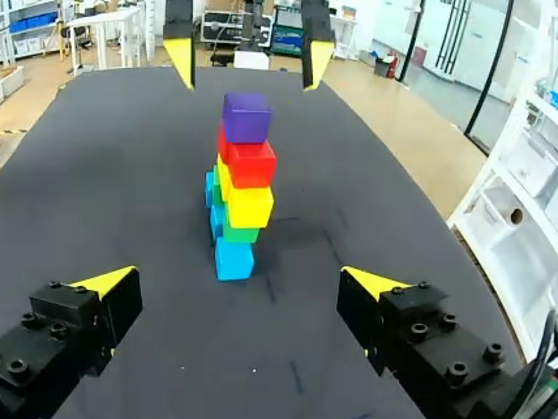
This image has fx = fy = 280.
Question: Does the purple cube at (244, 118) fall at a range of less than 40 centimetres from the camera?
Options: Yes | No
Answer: Yes

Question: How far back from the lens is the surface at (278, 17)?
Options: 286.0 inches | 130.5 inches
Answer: 130.5 inches

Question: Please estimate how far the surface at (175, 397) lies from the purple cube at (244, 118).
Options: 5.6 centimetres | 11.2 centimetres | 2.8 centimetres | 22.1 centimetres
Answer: 22.1 centimetres

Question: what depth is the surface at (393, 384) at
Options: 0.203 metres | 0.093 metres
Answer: 0.203 metres

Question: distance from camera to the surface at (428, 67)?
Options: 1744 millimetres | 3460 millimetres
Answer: 3460 millimetres

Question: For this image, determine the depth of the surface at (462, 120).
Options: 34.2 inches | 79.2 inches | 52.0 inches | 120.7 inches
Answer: 120.7 inches

